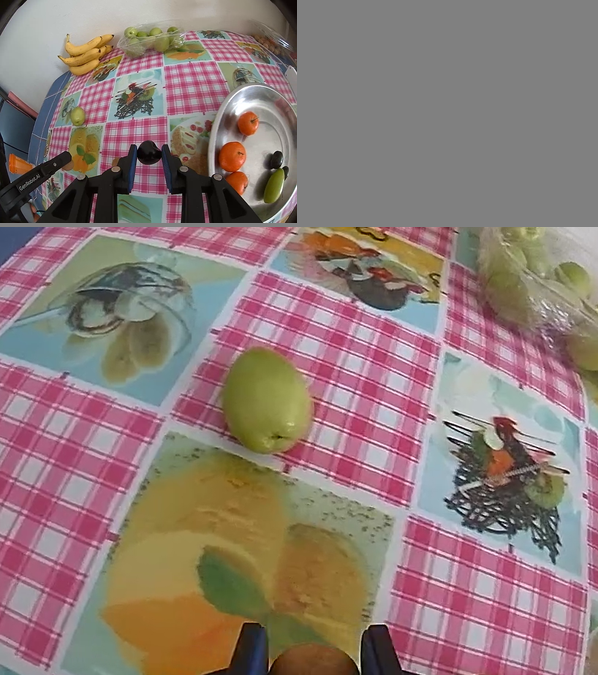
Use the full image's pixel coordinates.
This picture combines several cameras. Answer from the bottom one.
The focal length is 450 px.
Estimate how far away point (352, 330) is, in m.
0.251
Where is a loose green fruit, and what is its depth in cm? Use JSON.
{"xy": [267, 398], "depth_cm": 18.0}
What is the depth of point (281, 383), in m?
0.183
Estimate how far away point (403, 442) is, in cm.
23.0
